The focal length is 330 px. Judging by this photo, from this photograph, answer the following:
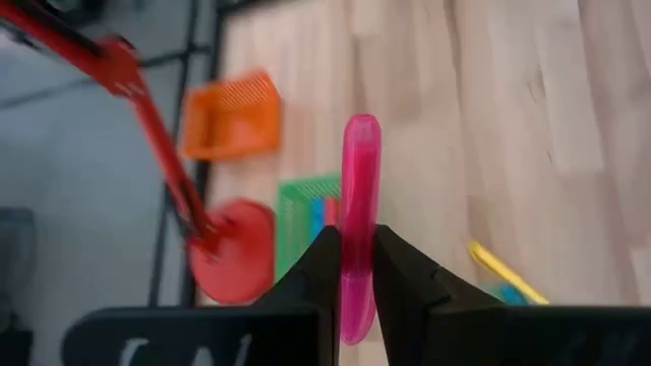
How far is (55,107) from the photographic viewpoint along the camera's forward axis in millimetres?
2437

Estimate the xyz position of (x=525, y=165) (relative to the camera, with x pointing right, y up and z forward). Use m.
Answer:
(0.221, 0.023, 0.367)

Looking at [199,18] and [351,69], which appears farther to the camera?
[199,18]

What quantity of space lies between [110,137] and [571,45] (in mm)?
2425

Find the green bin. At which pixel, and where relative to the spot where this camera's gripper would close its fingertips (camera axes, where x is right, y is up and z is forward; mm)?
(305, 219), offset (-40, -25, 330)

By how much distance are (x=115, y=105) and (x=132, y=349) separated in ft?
8.534

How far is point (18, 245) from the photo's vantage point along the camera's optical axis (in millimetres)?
2184

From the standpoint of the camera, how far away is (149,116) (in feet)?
1.146

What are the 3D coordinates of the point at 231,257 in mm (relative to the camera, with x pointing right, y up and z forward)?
(-134, -100, 455)

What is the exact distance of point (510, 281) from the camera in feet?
1.118

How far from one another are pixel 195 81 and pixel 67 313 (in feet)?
4.989

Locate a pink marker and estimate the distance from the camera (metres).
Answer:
(358, 203), 0.092 metres

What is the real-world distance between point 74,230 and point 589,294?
8.181 feet

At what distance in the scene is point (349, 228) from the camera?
0.314 feet

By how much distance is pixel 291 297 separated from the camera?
0.061m

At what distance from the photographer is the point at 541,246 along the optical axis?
13.51 inches

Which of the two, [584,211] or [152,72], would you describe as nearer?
[584,211]

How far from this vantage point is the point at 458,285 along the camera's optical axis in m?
0.066

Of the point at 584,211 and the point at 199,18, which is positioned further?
the point at 199,18
